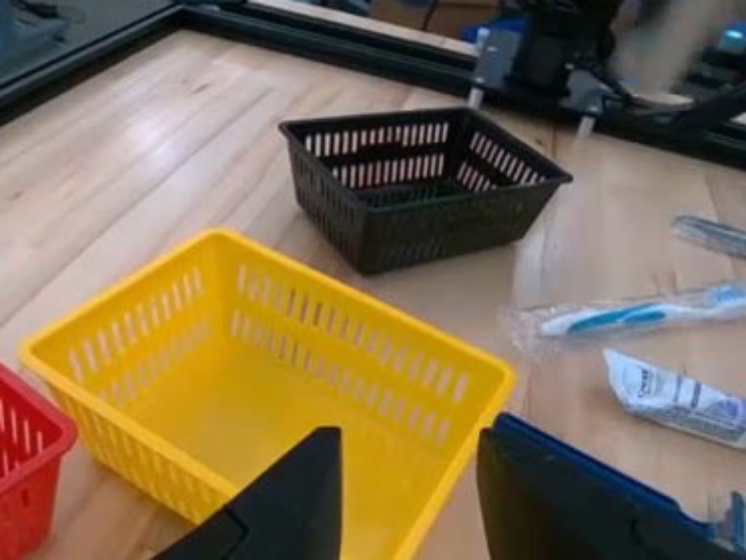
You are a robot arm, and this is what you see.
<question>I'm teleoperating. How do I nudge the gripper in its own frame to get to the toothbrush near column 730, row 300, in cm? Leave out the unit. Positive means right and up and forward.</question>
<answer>22.5, -5.4, 29.6</answer>
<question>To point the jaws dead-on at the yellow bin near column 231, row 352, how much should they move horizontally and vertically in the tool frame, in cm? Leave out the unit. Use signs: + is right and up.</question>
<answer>-7.1, -5.4</answer>
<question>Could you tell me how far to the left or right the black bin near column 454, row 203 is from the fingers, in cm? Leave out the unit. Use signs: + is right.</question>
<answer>4.5</answer>
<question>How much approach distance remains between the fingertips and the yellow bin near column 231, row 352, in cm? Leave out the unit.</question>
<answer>20.1</answer>
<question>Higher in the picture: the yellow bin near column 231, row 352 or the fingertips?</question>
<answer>The yellow bin near column 231, row 352</answer>
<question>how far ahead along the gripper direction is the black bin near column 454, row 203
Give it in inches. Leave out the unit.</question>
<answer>10.8</answer>
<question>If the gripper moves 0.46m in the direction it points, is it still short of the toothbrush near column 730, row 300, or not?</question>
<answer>No</answer>
